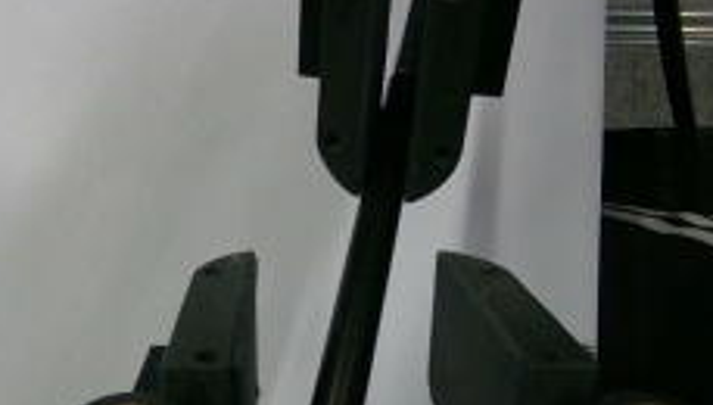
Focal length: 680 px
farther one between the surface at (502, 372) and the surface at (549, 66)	surface at (549, 66)
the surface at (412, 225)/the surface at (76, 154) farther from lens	surface at (76, 154)
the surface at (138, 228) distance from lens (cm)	19.5
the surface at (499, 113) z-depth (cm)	21.0
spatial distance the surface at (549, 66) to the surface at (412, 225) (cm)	7.3
